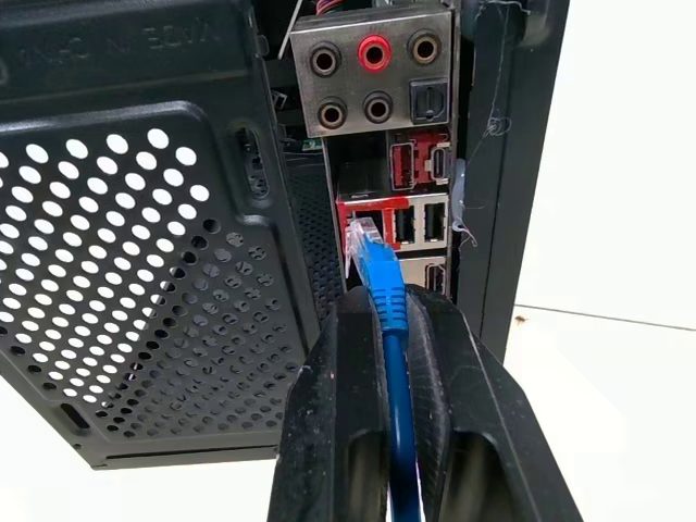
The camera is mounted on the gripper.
Q1. Where in the image can you see a port?
A1. (x=370, y=218)

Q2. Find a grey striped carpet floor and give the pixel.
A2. There isn't a grey striped carpet floor in this view.

